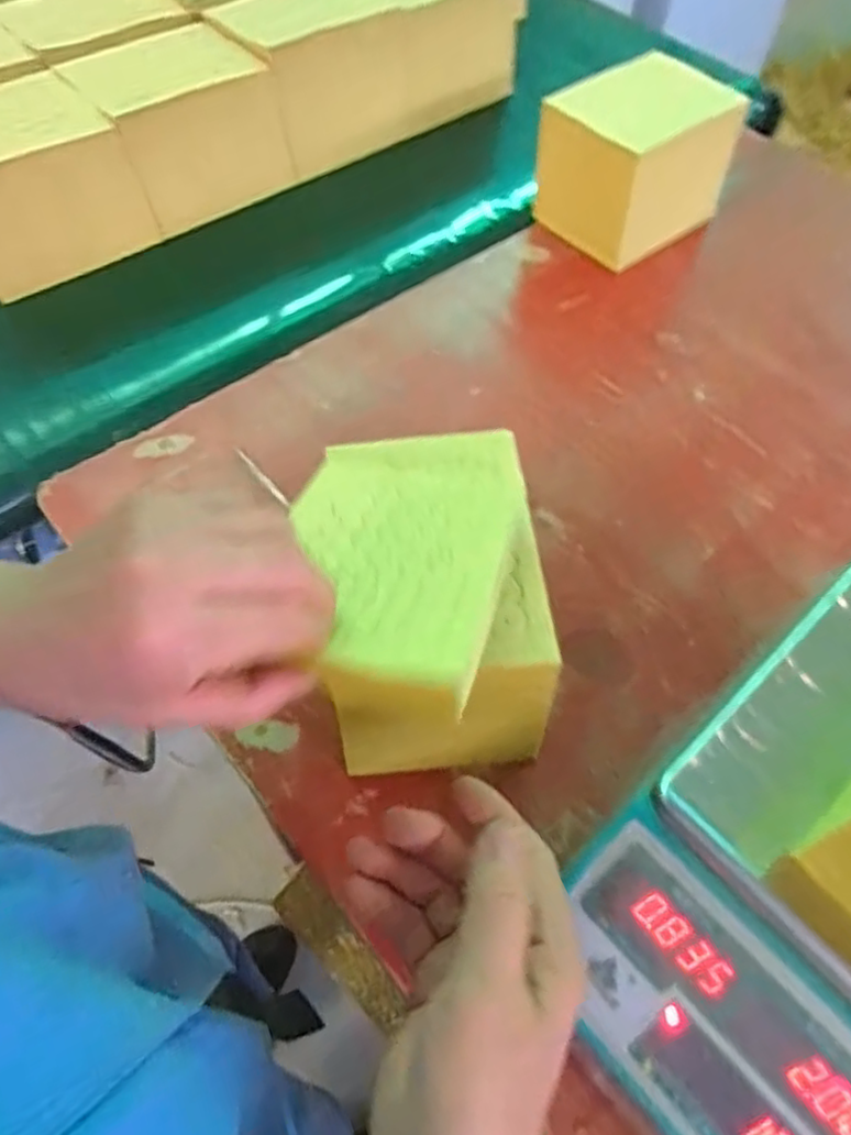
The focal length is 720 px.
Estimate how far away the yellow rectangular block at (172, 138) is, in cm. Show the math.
Edges: (147, 36), (222, 215)
Actual size ≈ 19.0 cm
Size in the image = √((222 − 147)² + (215 − 36)²) = 194 px
Distance = focal length × actual size ÷ size in the image = 720 × 19.0 ÷ 194 = 70.5 cm
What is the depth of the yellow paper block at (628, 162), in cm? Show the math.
Edges: (639, 56), (637, 263)
Actual size ≈ 20.4 cm
Size in the image = √((639 − 637)² + (263 − 56)²) = 207 px
Distance = focal length × actual size ÷ size in the image = 720 × 20.4 ÷ 207 = 71.0 cm
